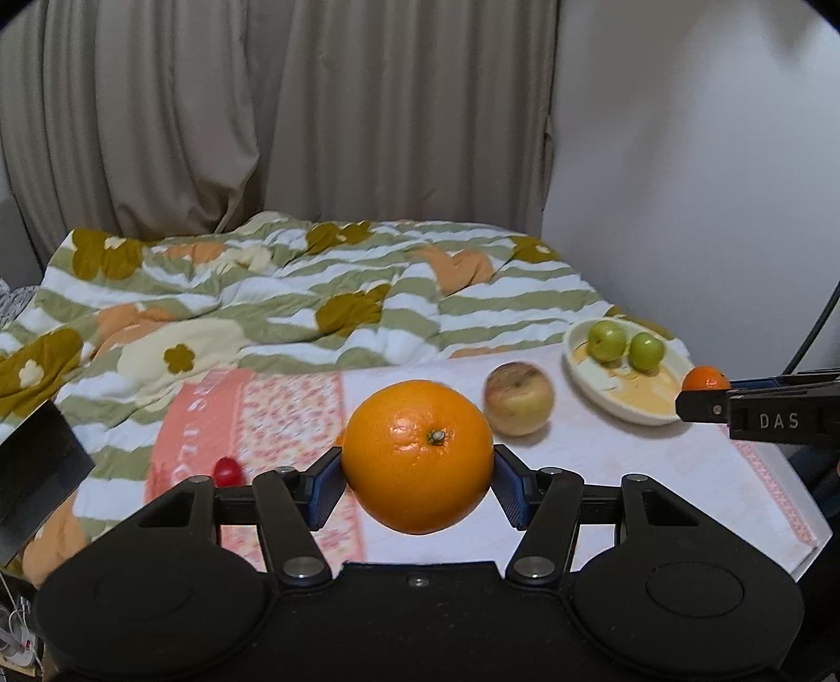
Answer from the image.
Suppose I mirror this picture across its vertical axis. Would the small red fruit @ x=229, y=475 then appear on the right or left?

Right

If you tore the picture into two strips with a vertical tear separating the brownish fruit @ x=517, y=389 from the small red fruit @ x=229, y=475, which strip would the brownish fruit @ x=517, y=389 be on, the right or left strip?

Right

